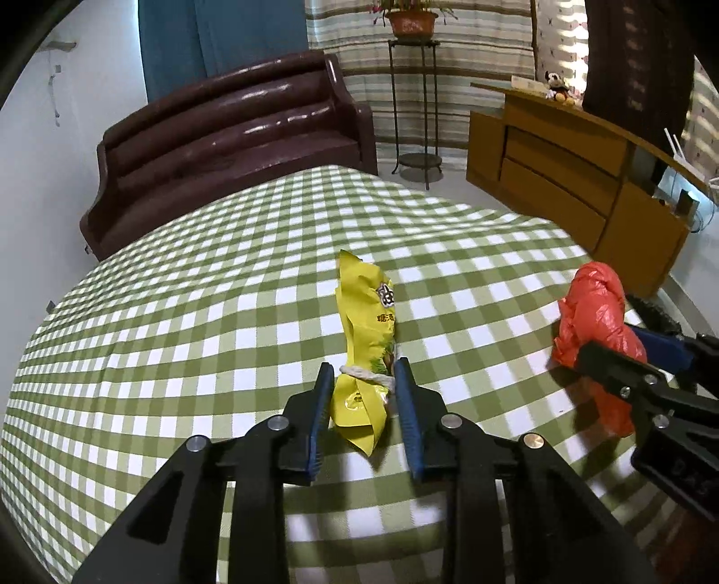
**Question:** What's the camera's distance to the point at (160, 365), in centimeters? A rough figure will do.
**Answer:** About 16 cm.

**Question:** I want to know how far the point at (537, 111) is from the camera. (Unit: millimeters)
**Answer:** About 814 mm.

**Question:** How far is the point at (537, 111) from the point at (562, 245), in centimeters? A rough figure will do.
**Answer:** About 115 cm.

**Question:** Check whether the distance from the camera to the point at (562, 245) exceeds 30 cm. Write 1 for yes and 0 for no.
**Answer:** 0

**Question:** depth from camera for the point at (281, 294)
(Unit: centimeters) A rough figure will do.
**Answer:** About 18 cm.

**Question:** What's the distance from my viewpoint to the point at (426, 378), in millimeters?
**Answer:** About 140 mm.

